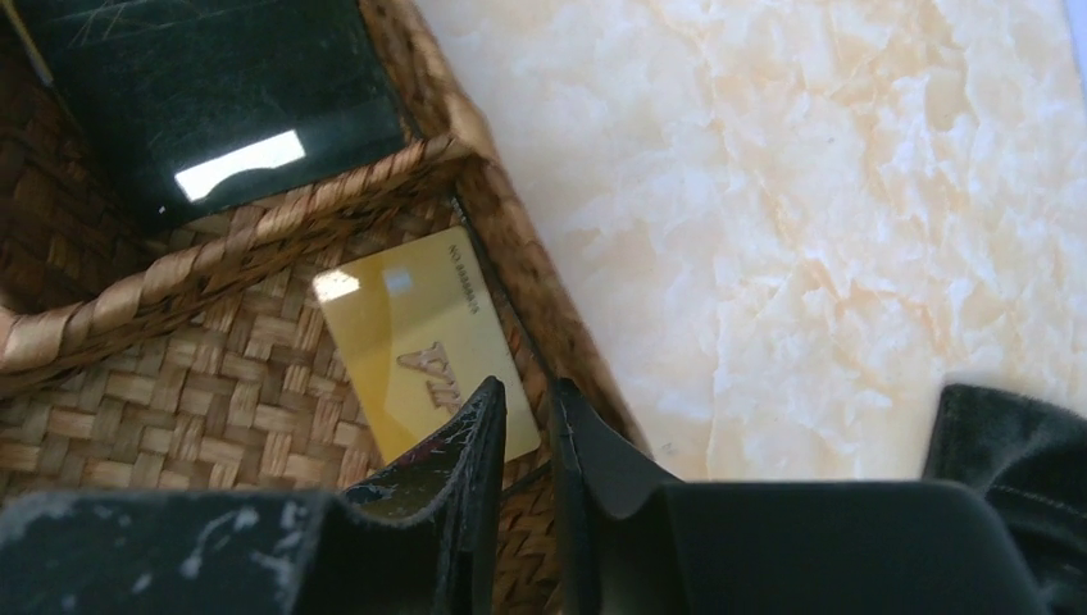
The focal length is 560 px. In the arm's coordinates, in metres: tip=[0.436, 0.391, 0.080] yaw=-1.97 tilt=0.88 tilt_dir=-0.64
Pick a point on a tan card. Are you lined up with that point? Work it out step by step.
Tan card: pixel (405, 300)
Going straight down, the gripper lands at: (491, 364)
Error right in the image: about -0.030 m
Error up in the image: about 0.023 m
Image right, in the arm's axes = (cos(yaw), sin(yaw)) = (cos(-1.97), sin(-1.97)) = (-0.389, -0.921)
Image up, in the arm's axes = (-sin(yaw), cos(yaw)) = (0.921, -0.389)
Move = error right * image right + error up * image up = -0.030 * (-0.389, -0.921) + 0.023 * (0.921, -0.389) = (0.033, 0.019) m
New position = tip + move = (0.436, 0.391) + (0.033, 0.019) = (0.469, 0.410) m
Distance to move = sqrt(0.033^2 + 0.019^2) = 0.038 m
Lined up (within 0.02 m)? 0.038 >= 0.02, so no
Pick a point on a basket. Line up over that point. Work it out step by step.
Basket: pixel (213, 406)
Going straight down, the gripper lands at: (491, 364)
Error right in the image: about -0.091 m
Error up in the image: about -0.012 m
Image right, in the arm's axes = (cos(yaw), sin(yaw)) = (cos(-1.97), sin(-1.97)) = (-0.389, -0.921)
Image up, in the arm's axes = (-sin(yaw), cos(yaw)) = (0.921, -0.389)
Move = error right * image right + error up * image up = -0.091 * (-0.389, -0.921) + (-0.012) * (0.921, -0.389) = (0.024, 0.088) m
New position = tip + move = (0.436, 0.391) + (0.024, 0.088) = (0.460, 0.479) m
Distance to move = sqrt(0.024^2 + 0.088^2) = 0.091 m
Lined up before moving (within 0.02 m)? 0.091 >= 0.02, so no
